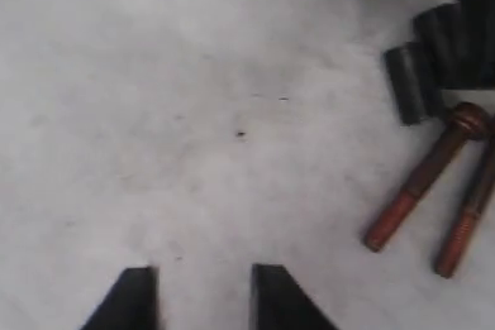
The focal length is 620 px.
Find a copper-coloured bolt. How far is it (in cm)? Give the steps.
Pixel: (469, 119)
Edges: (363, 238), (482, 108)
Size in pixels = sqrt((482 - 363)^2 + (238 - 108)^2) = 176 px
Actual size ≈ 7.2 cm
Depth = focal length * actual size / size in pixels = 620 * 7.2 / 176 = 25.4 cm
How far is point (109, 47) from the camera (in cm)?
25.1
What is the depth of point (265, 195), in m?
0.252
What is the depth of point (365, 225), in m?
0.257
